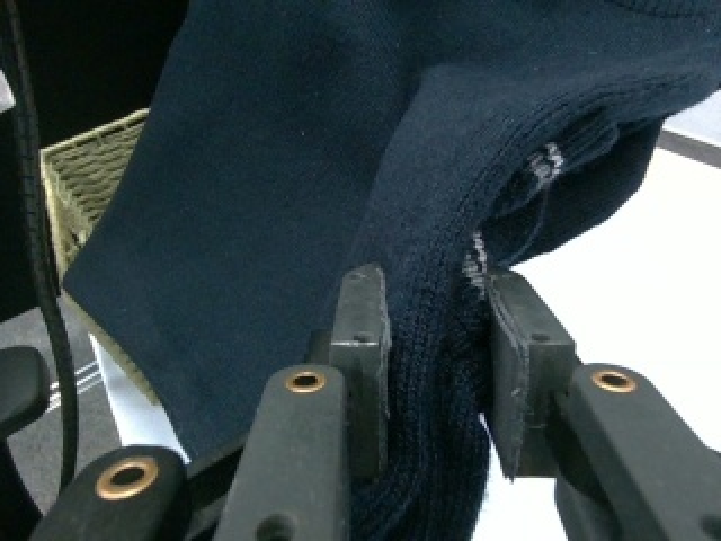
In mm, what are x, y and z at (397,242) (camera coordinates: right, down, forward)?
(7, -6, 96)

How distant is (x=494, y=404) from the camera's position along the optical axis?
85 millimetres

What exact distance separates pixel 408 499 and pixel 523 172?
0.061 meters

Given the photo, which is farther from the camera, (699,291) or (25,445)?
(25,445)

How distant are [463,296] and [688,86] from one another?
0.195 feet

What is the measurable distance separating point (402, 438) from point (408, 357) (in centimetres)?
1.4

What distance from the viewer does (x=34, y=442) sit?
1225 mm

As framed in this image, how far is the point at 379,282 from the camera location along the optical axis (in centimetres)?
9.1

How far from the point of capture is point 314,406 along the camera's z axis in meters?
0.063

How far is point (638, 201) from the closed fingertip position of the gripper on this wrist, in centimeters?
41.2

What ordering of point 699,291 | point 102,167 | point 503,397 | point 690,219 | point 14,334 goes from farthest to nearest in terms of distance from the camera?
point 14,334 → point 102,167 → point 690,219 → point 699,291 → point 503,397

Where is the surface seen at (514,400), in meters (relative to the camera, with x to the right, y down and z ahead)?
(0.024, 0.020, 0.074)

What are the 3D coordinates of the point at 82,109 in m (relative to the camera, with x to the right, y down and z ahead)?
(-0.596, -0.346, 1.079)

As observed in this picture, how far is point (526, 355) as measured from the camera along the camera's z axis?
7.0 cm

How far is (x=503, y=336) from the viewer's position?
7.8cm

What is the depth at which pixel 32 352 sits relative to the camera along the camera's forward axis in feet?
1.385

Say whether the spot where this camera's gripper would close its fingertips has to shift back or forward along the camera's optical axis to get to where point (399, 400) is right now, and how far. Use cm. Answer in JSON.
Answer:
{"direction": "back", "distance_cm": 2.9}

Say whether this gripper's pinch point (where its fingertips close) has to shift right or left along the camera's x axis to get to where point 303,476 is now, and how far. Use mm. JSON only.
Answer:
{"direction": "left", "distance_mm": 21}

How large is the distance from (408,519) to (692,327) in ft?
1.089

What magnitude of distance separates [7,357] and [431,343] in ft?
1.492

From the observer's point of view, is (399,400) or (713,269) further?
(713,269)

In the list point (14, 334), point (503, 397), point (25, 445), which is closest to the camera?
point (503, 397)

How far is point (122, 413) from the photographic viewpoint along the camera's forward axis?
0.382 meters

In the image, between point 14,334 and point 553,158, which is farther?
point 14,334

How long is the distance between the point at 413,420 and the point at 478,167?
0.151ft

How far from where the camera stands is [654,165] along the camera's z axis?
0.503m

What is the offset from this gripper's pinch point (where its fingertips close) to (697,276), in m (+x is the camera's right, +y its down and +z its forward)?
(0.244, -0.002, 0.249)
